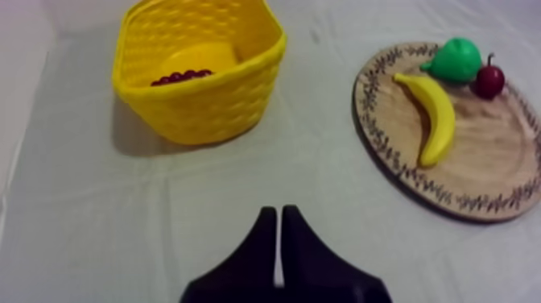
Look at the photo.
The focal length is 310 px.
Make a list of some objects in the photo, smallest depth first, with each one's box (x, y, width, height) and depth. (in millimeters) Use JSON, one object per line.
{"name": "round wooden plate", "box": [354, 43, 187, 179], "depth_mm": 329}
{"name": "yellow toy banana", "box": [394, 73, 61, 94], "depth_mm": 360}
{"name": "red toy cherry", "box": [475, 53, 30, 46], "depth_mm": 378}
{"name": "green toy pear", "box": [421, 38, 61, 45], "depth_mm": 382}
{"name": "yellow basket", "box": [113, 0, 173, 144], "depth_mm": 462}

